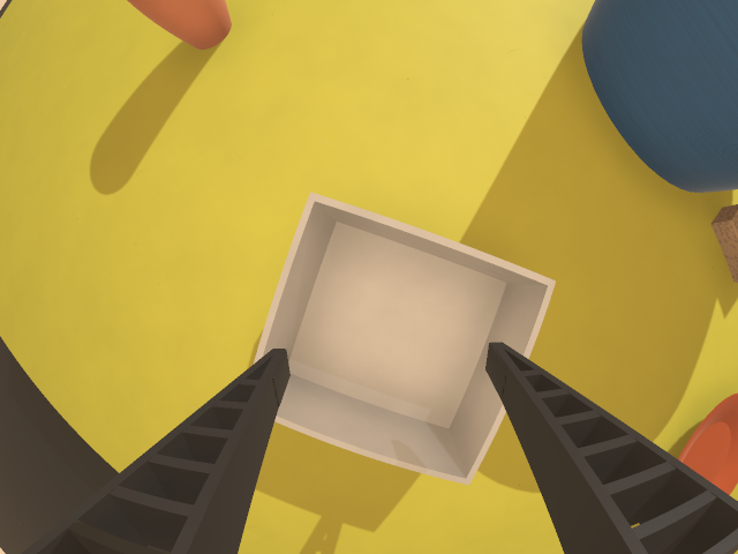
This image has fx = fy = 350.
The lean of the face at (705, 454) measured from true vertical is 90°.
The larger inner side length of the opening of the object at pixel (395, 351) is 4.7 inches.
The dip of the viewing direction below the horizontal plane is 86°.
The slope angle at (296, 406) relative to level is 90°.
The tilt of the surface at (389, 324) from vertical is 90°.
